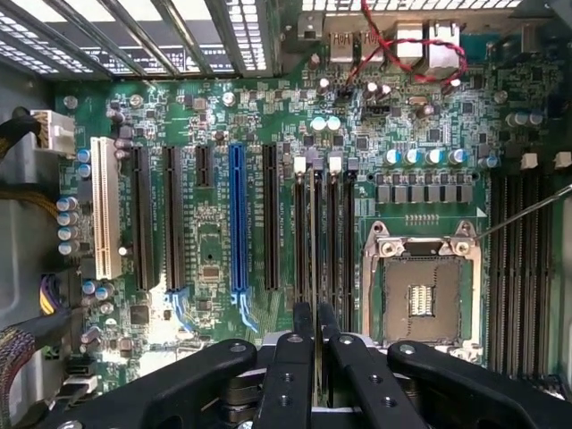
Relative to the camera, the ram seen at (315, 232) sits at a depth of 9 in.
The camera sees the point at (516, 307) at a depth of 9 in.
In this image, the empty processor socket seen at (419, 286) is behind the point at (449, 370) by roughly 5 in.
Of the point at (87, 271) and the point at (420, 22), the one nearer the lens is the point at (420, 22).
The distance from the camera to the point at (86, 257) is 9 in.
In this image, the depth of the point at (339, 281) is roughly 9 in.
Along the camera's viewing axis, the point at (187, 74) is 9 in out.
